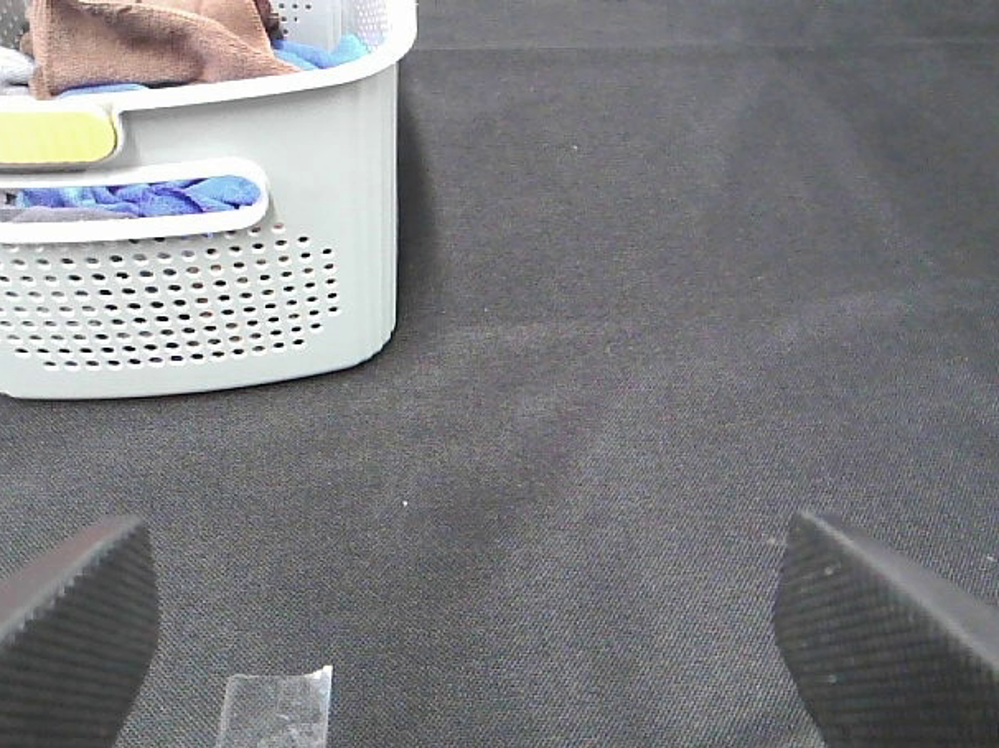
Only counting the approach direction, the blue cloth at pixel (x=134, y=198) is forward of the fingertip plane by 32 centimetres.
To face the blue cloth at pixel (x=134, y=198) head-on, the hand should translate 16 centimetres left and 0 centimetres up.
